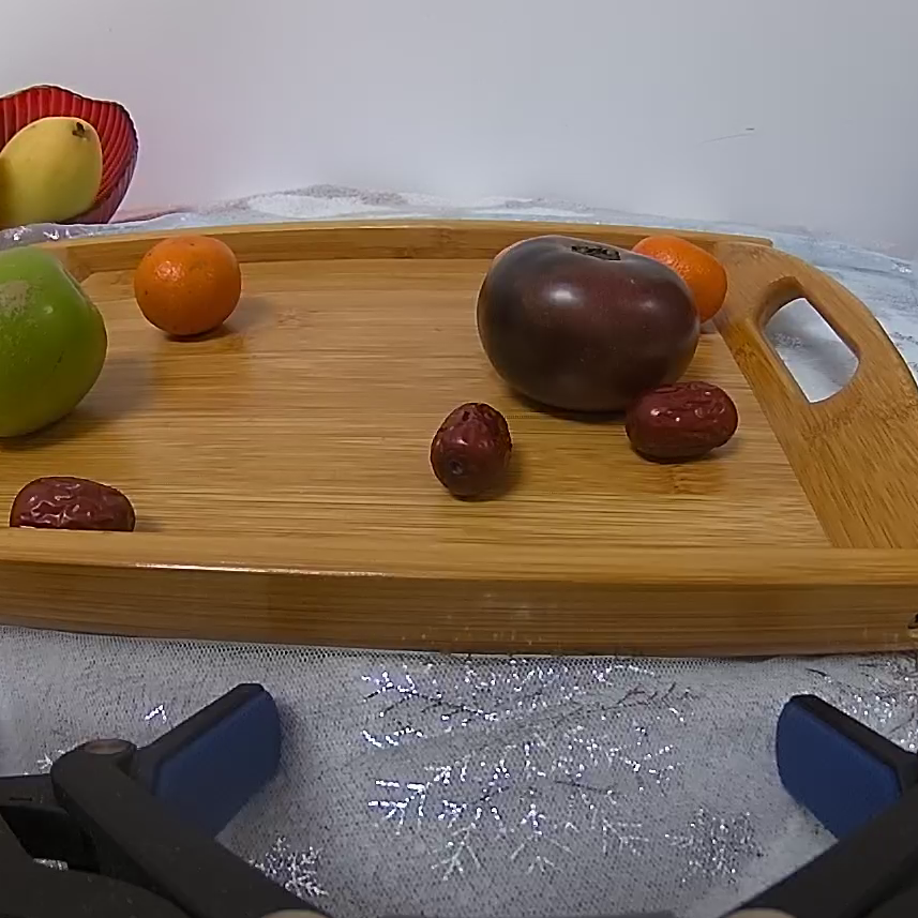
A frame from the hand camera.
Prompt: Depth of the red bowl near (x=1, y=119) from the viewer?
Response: I'd say 472 mm.

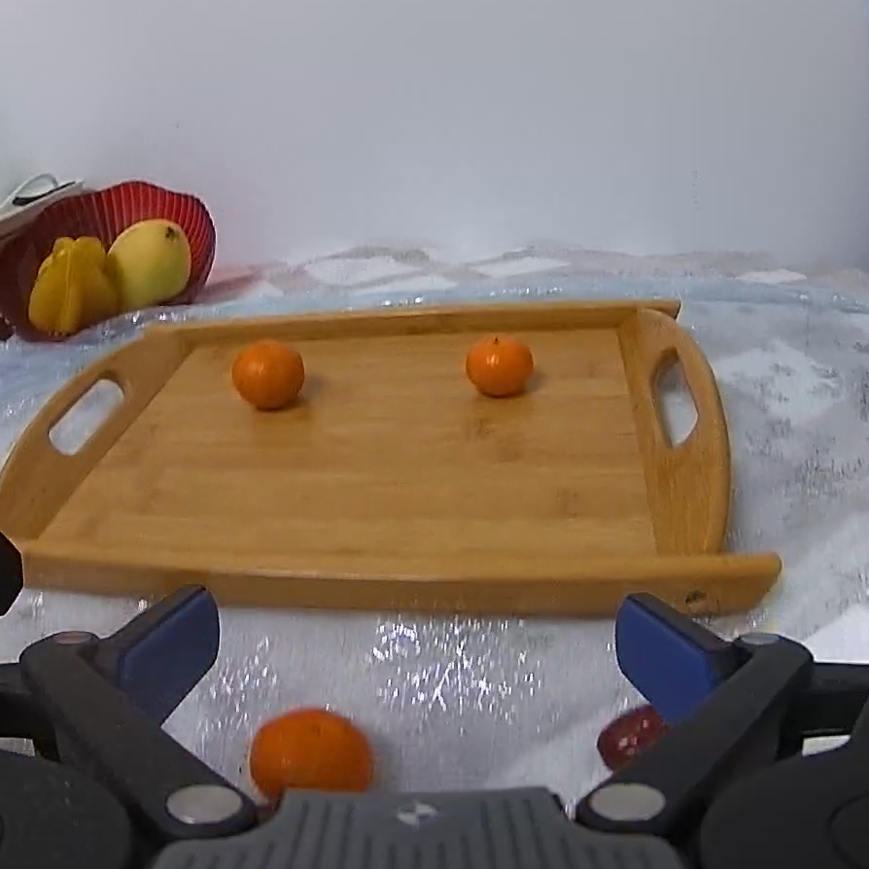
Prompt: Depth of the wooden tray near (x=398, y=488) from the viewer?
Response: I'd say 340 mm.

